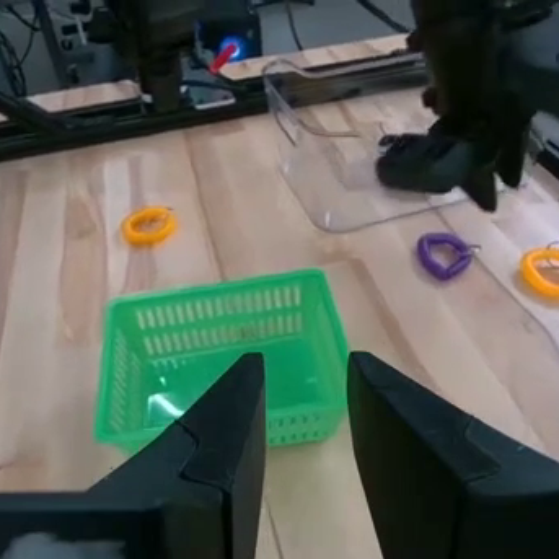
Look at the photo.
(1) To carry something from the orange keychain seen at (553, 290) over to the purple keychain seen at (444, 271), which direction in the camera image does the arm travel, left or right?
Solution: left
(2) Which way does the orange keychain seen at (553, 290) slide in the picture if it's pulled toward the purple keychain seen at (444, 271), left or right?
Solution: left
